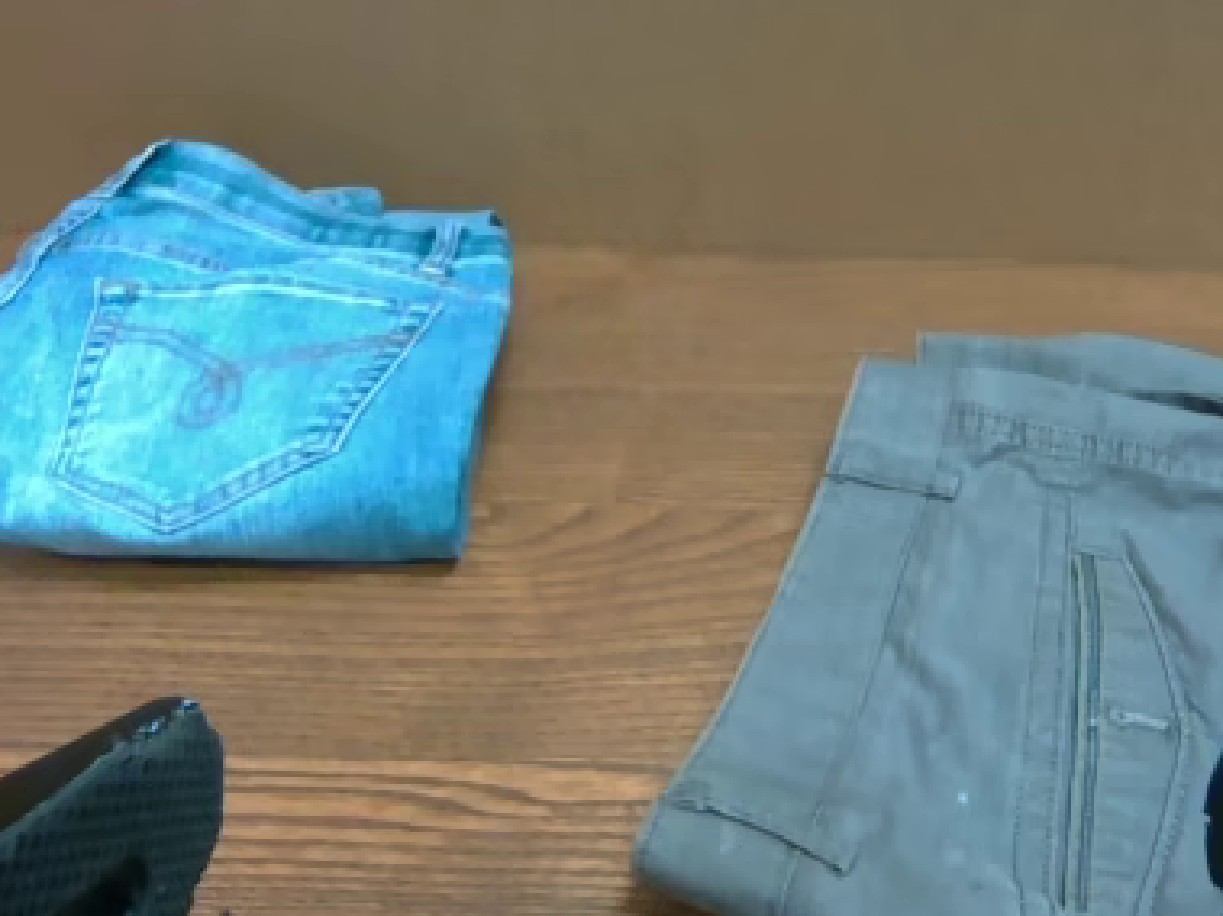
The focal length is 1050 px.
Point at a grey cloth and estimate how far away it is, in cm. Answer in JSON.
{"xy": [1153, 543], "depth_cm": 37.2}
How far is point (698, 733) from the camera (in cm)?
31.2
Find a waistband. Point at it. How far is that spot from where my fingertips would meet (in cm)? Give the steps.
Where the fingertips would meet: at (714, 760), depth ≈ 9.5 cm
Waistband: at (192, 172), depth ≈ 52.6 cm
Forward = object depth − fingertip depth = 52.6 − 9.5 = 43.1 cm
Right of the fingertips ≈ -26.8 cm
Down from the fingertips ≈ -14.4 cm
Total distance = √(forward² + right² + down²) = √(43.1² + (-26.8)² + (-14.4)²) = 52.8 cm
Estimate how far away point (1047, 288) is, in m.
0.591
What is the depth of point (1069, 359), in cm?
46.0
